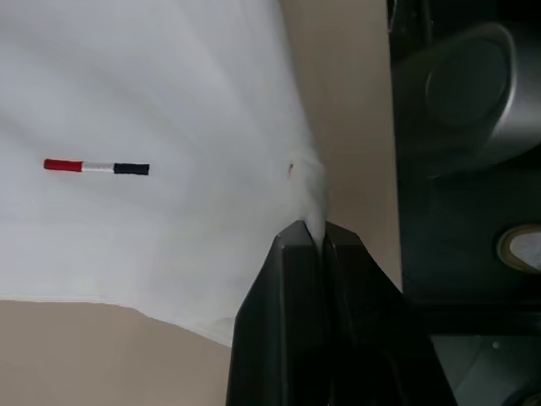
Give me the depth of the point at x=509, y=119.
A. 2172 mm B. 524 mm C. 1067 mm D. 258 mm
D. 258 mm
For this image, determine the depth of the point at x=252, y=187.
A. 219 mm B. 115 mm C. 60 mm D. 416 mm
B. 115 mm
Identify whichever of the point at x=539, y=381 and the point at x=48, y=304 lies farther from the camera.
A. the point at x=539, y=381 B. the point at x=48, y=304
A. the point at x=539, y=381
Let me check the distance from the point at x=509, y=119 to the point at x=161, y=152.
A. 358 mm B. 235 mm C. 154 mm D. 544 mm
B. 235 mm
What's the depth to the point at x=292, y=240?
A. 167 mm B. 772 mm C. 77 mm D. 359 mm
C. 77 mm
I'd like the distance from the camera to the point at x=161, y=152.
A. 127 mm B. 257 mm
A. 127 mm
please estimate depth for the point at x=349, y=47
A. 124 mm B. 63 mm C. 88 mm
A. 124 mm
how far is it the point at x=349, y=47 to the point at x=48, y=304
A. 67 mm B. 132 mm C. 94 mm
B. 132 mm
